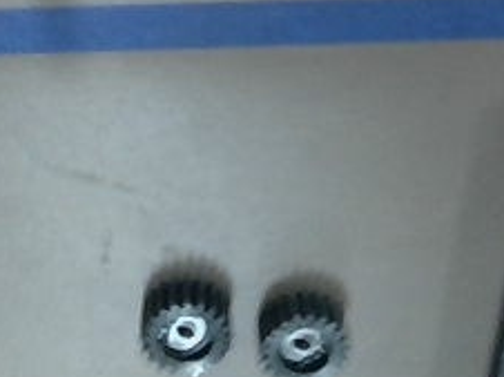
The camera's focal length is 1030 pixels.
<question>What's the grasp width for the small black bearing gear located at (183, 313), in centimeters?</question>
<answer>2.1 centimeters.</answer>
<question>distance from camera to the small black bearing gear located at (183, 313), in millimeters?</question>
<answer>240 millimeters.</answer>
